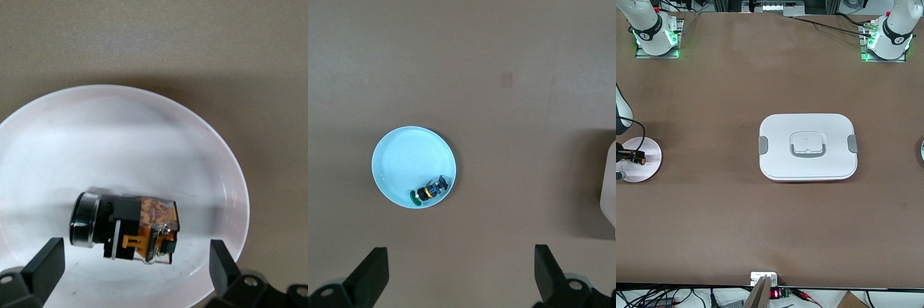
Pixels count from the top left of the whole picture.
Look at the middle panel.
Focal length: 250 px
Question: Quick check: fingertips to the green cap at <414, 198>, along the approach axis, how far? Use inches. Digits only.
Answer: 14

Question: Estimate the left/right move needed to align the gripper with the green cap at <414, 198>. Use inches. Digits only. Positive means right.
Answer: -5

